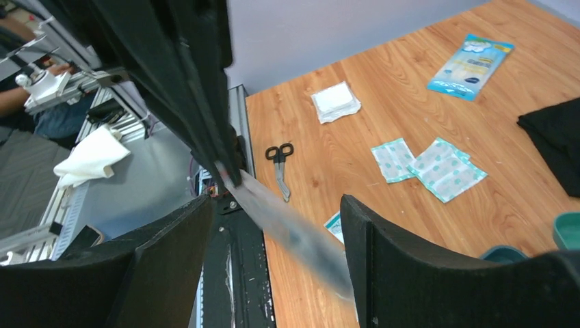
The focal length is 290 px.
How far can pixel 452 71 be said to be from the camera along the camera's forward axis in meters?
0.606

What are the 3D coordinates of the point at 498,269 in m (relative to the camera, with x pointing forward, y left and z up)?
(0.042, -0.030, -0.015)

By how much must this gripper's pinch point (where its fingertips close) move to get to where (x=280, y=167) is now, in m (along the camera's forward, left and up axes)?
(0.457, 0.008, 0.008)

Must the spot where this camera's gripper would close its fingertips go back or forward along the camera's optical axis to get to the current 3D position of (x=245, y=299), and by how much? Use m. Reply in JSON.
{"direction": "forward", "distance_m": 0.316}

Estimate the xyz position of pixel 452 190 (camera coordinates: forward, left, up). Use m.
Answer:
(0.464, -0.262, -0.044)

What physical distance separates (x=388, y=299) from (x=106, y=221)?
753mm

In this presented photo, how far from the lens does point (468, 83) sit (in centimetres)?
57.9

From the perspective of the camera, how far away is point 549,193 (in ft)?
1.373

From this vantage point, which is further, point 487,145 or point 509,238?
point 487,145

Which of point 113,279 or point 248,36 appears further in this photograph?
point 248,36

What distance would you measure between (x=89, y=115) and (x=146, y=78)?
3.318 ft

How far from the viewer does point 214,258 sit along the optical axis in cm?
52.5

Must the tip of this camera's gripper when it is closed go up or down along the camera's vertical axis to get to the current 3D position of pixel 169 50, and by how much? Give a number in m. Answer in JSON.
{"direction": "up", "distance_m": 0.065}

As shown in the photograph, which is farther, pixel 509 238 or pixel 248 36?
pixel 248 36

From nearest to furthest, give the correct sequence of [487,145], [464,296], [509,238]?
[464,296] → [509,238] → [487,145]

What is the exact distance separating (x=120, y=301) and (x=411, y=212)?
0.466m

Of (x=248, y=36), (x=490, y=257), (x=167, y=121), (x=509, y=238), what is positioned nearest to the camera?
(x=167, y=121)

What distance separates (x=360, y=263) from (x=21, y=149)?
3.642 m

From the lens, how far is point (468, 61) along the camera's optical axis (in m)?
0.605

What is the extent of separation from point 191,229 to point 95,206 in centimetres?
75.3

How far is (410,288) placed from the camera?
64 millimetres

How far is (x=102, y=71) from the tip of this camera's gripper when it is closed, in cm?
11.8

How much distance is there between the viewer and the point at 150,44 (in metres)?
0.116

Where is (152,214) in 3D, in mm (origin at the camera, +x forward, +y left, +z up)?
(642, 295, -114)

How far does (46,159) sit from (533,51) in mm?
3163

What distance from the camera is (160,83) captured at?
123 millimetres

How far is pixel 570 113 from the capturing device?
0.451 meters
